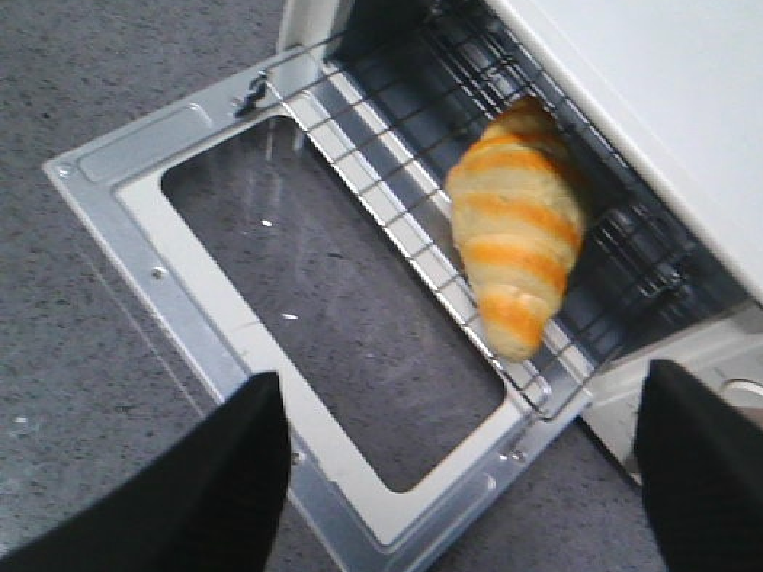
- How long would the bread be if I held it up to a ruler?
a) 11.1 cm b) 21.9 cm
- a
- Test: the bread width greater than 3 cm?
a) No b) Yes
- b
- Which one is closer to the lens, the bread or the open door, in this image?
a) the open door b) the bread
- b
